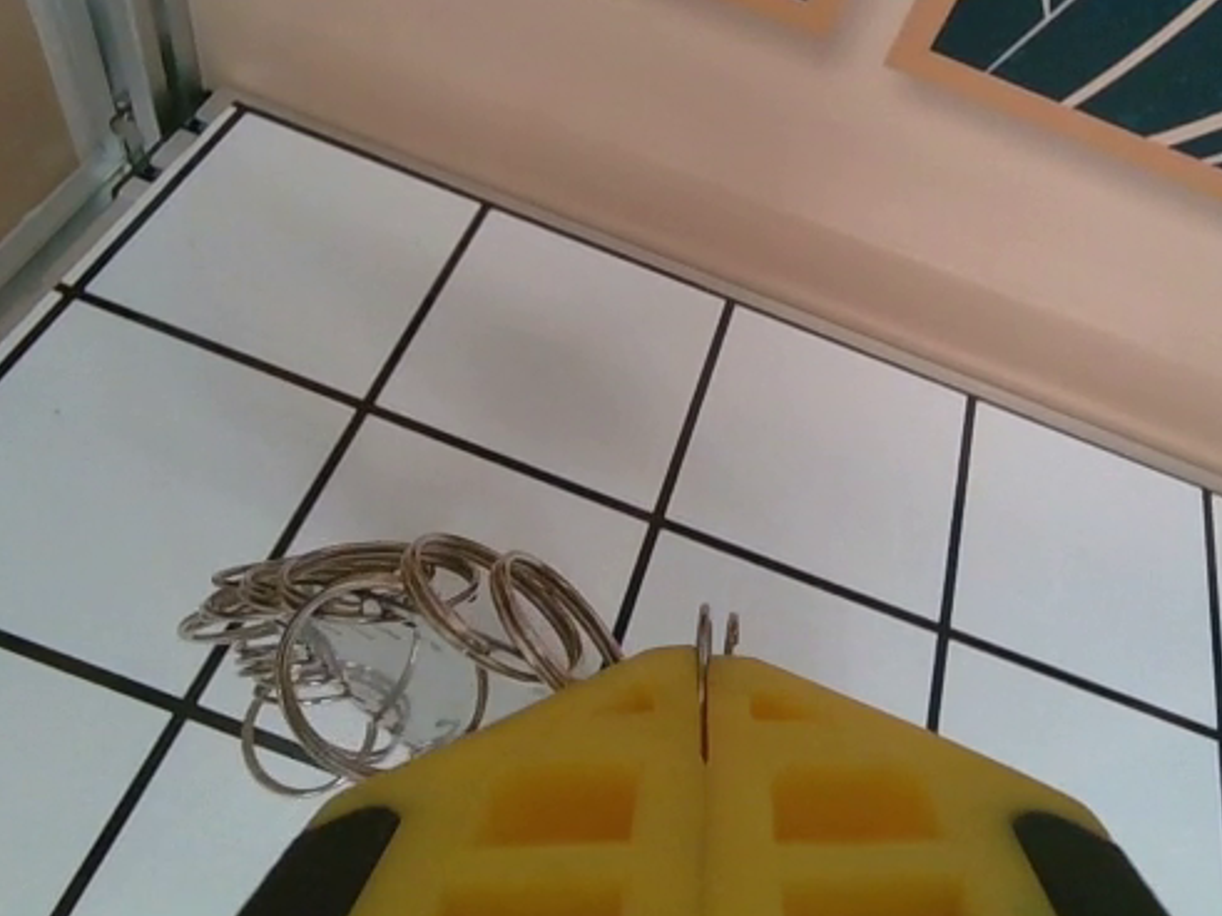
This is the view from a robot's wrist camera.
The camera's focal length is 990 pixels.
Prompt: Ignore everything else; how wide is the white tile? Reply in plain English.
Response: The true width of the white tile is 3.7 inches.

